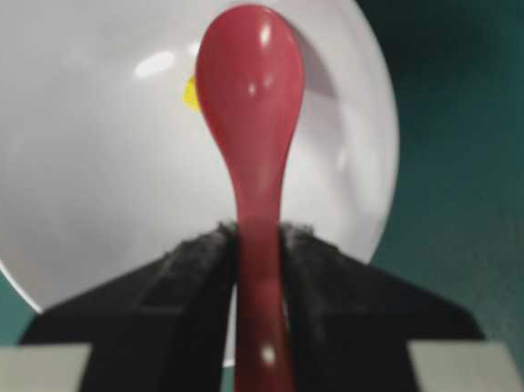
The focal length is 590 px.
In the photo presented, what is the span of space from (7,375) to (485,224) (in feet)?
0.66

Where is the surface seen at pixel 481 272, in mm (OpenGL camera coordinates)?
(88, -31, -235)

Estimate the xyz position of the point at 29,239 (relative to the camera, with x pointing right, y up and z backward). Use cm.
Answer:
(-8.9, -1.6, -22.4)

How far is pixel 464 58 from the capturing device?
22.7 centimetres

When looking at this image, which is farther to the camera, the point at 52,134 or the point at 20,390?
the point at 52,134

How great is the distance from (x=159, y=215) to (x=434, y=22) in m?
0.13

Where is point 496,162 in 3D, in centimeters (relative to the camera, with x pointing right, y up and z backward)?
(9.2, 1.3, -22.9)

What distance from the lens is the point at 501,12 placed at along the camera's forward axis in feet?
0.72

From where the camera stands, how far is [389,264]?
9.57 inches

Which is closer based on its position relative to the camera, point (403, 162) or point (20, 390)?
point (20, 390)

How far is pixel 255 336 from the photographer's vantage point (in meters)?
0.15

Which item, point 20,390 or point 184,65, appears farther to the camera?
point 184,65

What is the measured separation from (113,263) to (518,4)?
0.18m

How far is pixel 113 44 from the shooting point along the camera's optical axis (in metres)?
0.24

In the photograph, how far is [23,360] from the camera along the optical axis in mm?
76

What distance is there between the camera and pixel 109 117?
0.24 meters

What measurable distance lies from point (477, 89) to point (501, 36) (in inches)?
0.84

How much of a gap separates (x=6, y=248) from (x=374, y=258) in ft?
0.47

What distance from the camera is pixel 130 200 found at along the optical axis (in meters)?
0.24

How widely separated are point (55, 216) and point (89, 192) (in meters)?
0.02

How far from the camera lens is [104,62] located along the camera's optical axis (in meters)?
0.24
